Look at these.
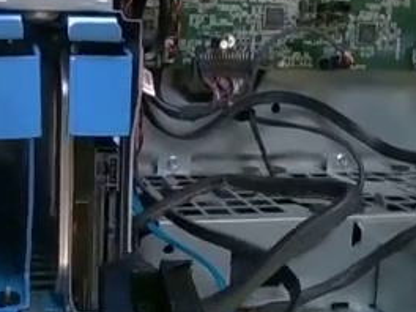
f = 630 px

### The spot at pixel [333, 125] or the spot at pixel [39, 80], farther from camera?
the spot at pixel [333, 125]

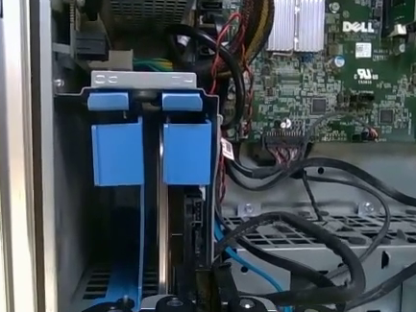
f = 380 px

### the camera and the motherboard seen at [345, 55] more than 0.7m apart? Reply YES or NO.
NO

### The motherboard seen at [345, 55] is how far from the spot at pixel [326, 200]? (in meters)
roughly 0.120m

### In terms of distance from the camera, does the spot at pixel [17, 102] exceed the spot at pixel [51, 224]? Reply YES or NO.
YES

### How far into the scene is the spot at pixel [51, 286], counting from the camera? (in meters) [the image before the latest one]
roughly 0.232m

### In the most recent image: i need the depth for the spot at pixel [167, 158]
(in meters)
roughly 0.161m

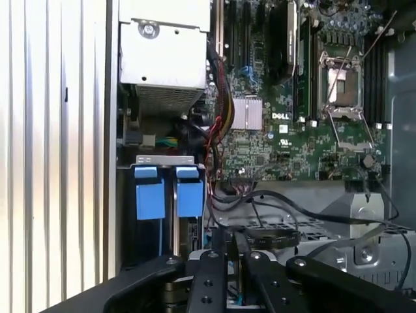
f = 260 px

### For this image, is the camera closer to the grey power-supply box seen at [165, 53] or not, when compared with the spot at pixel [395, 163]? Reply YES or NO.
YES

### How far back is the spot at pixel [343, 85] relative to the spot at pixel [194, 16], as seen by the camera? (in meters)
roughly 0.199m

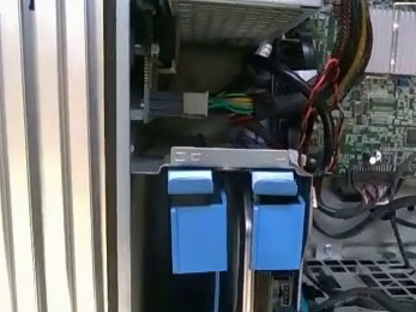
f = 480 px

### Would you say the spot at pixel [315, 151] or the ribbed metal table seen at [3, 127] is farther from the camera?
the ribbed metal table seen at [3, 127]

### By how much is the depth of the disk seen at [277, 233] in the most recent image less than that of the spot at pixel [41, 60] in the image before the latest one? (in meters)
0.140m

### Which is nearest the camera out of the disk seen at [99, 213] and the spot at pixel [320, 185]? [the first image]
the disk seen at [99, 213]

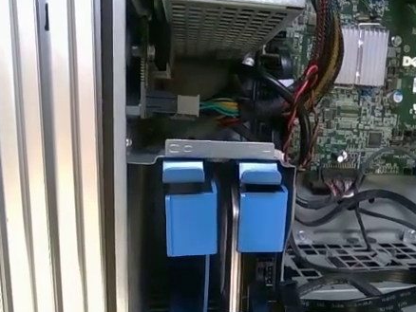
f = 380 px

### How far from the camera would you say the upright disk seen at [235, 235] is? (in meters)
roughly 0.160m

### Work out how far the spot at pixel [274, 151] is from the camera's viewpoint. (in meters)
roughly 0.156m

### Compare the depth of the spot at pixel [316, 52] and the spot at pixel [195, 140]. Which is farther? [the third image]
the spot at pixel [316, 52]

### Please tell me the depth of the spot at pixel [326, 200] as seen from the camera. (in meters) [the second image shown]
roughly 0.334m

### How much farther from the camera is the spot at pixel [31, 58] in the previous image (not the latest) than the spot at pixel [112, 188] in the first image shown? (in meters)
0.115m

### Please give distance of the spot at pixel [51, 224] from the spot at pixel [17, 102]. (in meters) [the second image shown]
roughly 0.195m

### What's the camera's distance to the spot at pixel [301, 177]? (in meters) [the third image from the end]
roughly 0.379m

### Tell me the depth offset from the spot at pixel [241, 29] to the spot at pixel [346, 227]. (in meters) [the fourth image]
roughly 0.110m

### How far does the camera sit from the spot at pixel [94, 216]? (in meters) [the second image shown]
roughly 0.275m

